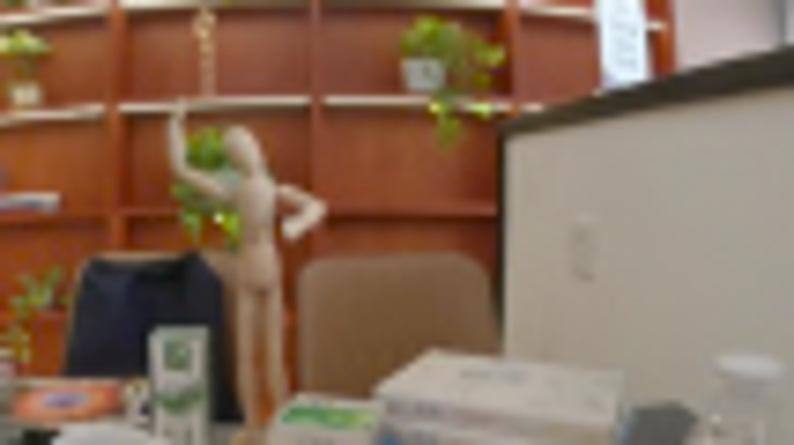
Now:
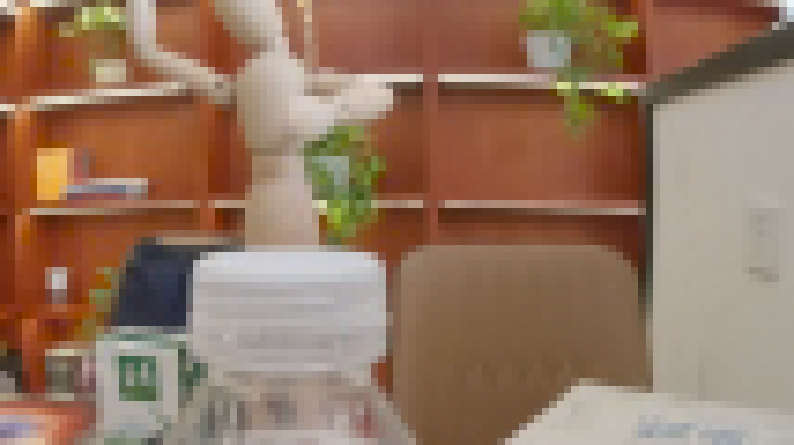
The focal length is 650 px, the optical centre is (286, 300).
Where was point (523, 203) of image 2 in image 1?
[400, 211]
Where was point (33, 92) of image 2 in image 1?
out of view
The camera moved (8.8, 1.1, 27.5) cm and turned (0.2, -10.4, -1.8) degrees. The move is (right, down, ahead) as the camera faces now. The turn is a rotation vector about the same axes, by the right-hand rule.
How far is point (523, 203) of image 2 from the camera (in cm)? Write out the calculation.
Match in image 1: (400, 211)
Lens distortion: too large to triangulate
Depth by eye ≈ 214.8 cm
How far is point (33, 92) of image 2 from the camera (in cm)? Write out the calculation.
Match in image 1: out of view, so can't triangulate
Depth by eye ≈ 244.0 cm
